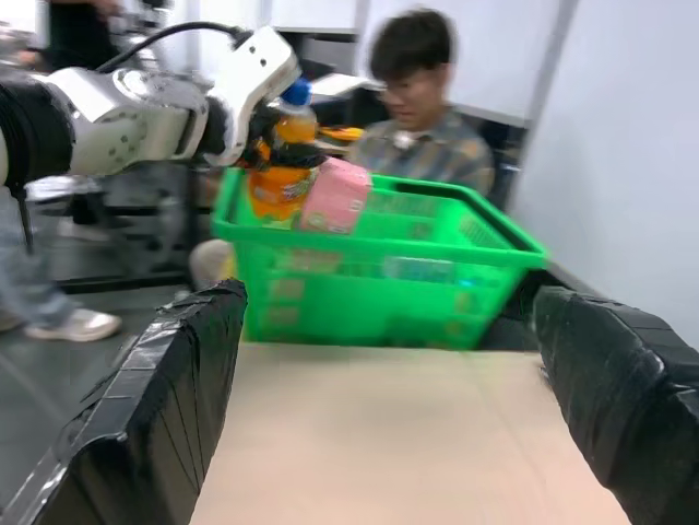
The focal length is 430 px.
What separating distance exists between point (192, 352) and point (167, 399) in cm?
1.0

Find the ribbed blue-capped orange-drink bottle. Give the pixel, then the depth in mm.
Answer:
(275,189), 481 mm

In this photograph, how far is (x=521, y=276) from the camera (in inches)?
22.46

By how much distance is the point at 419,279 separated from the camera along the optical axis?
0.56 metres

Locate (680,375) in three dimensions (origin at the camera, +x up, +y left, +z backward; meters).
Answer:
(-0.016, -0.048, -0.061)

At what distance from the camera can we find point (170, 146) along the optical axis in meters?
0.34

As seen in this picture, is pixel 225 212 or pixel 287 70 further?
pixel 225 212

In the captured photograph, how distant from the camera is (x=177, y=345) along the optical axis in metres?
0.07

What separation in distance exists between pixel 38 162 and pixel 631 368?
31.6 centimetres

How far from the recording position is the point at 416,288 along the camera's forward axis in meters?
0.56

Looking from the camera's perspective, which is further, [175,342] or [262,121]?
[262,121]

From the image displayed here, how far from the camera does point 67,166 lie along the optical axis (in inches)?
11.11

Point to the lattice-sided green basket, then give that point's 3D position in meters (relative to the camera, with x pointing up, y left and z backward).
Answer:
[382, 275], at (-0.014, -0.049, -0.554)

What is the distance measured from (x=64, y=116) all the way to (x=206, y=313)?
0.27m

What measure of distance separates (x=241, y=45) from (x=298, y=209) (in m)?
0.20

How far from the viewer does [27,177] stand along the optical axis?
0.27 metres

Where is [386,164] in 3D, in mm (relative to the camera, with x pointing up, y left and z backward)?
(264, -110, -1139)

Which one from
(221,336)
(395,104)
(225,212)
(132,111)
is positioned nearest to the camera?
(221,336)

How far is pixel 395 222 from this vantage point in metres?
0.79
